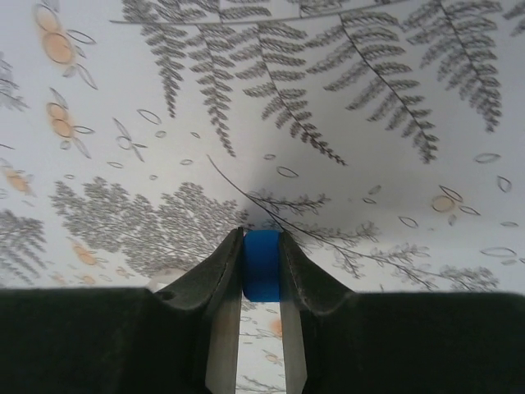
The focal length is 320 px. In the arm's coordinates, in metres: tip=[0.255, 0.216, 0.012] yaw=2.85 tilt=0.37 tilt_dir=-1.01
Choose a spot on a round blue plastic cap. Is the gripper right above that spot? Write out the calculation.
Round blue plastic cap: pixel (261, 242)
Where the gripper would land: (260, 237)
Offset right in the image ≈ 0.004 m
Offset up in the image ≈ 0.007 m
Image right, in the arm's axes = (cos(yaw), sin(yaw)) = (cos(2.85), sin(2.85)) = (-0.958, 0.287)
Image up, in the arm's axes = (-sin(yaw), cos(yaw)) = (-0.287, -0.958)
Move = offset right × image right + offset up × image up = 0.004 × (-0.958, 0.287) + 0.007 × (-0.287, -0.958) = (-0.006, -0.006) m
Target = tip + move = (0.255, 0.216) + (-0.006, -0.006) = (0.249, 0.210) m
Distance to move = √((-0.006)² + (-0.006)²) = 0.008 m
Lined up (within 0.02 m)? 0.008 < 0.02, so yes
